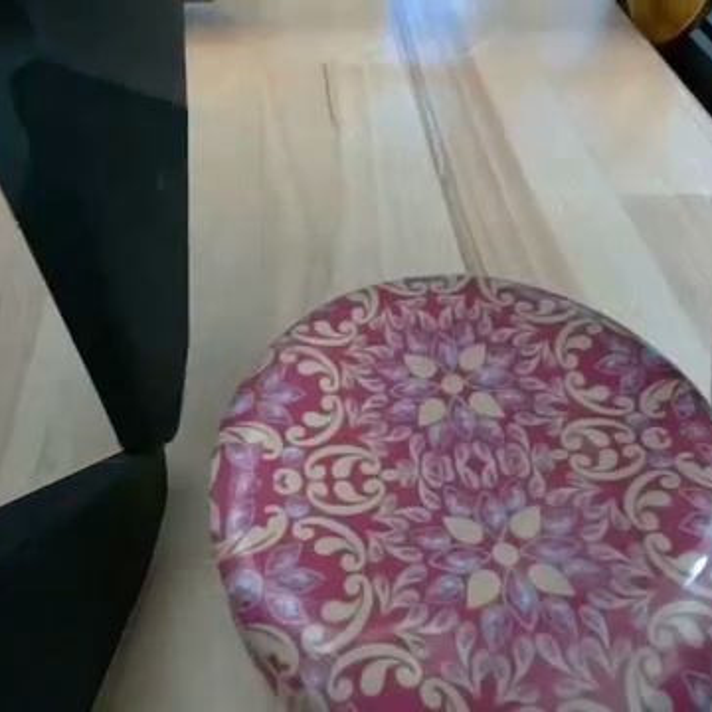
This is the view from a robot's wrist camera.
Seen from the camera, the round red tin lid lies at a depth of 3 inches.
